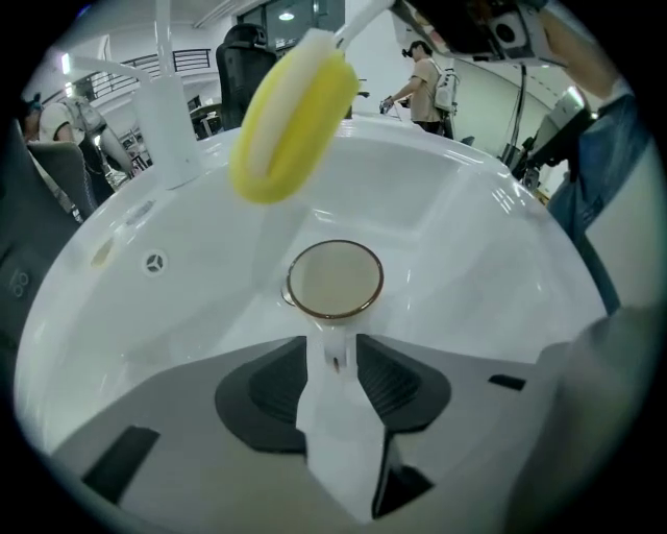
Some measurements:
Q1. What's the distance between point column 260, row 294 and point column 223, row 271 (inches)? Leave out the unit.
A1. 2.7

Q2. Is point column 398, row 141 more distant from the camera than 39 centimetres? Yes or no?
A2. no

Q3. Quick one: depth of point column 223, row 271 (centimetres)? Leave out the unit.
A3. 17.6

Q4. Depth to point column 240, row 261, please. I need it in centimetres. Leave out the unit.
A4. 19.7

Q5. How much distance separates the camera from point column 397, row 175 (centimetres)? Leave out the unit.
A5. 24.3

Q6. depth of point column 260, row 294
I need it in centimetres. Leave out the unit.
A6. 22.7

